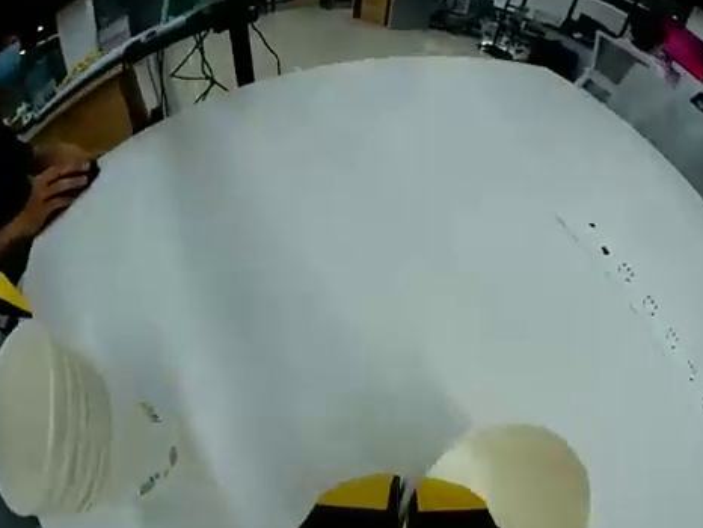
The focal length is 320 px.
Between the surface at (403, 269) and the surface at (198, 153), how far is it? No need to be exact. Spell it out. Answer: Twenty-eight centimetres
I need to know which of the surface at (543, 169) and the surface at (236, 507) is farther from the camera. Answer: The surface at (543, 169)
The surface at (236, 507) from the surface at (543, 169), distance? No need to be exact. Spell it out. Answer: Forty-four centimetres
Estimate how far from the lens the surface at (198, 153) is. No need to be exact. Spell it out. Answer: Thirty-three centimetres
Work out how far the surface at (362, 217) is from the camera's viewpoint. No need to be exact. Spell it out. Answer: Twenty-six centimetres
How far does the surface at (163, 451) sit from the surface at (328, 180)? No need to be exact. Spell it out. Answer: Twenty-five centimetres
